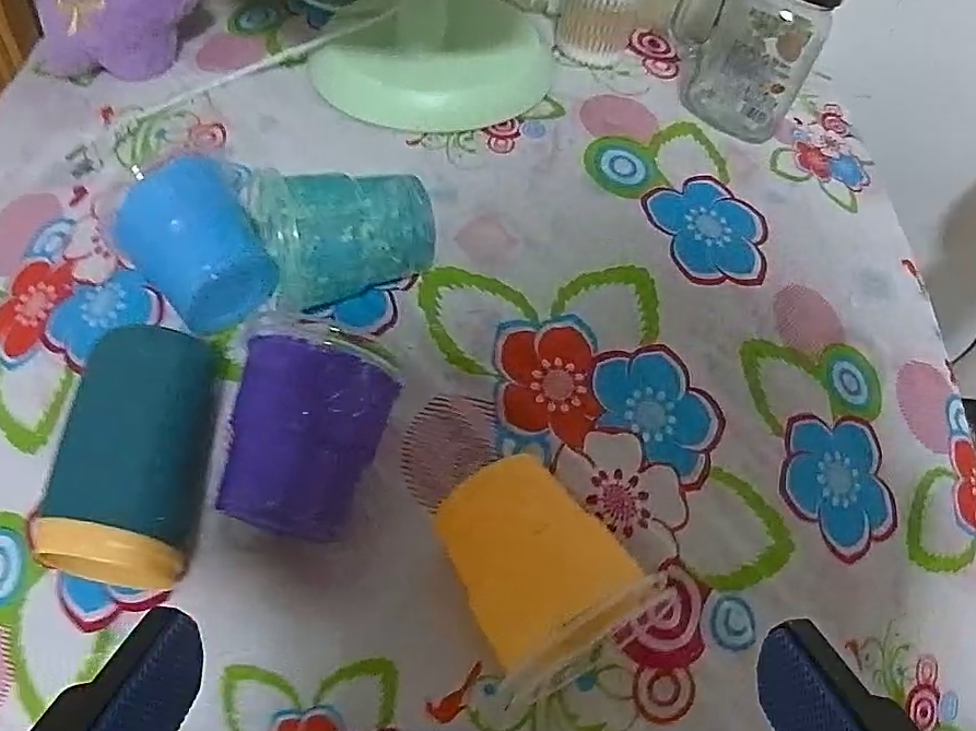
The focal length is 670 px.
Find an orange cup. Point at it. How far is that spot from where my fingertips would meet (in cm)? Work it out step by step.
Where the fingertips would meet: at (474, 596), depth ~ 13.1 cm
Orange cup: at (536, 562), depth ~ 23.4 cm
Ahead = object depth - fingertip depth = 23.4 - 13.1 = 10.3 cm
Right of the fingertips ~ 2.2 cm
Down from the fingertips ~ 1.5 cm
Straight-line distance = sqrt(ahead**2 + right**2 + down**2) = sqrt(10.3**2 + 2.2**2 + 1.5**2) = 10.6 cm
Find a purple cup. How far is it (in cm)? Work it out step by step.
Location: (301, 436)
Opposite edges: (281, 535), (330, 345)
Apparent size = sqrt((330 - 281)**2 + (535 - 345)**2) = 196 px
Real size ~ 7.5 cm
Distance from the camera = focal length * real size / apparent size = 670 * 7.5 / 196 = 25.6 cm
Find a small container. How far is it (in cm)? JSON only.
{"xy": [601, 10], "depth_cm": 40.7}
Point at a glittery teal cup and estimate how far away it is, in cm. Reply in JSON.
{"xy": [350, 234], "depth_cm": 29.4}
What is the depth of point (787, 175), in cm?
42.6
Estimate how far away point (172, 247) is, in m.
0.28
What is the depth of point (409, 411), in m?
0.32
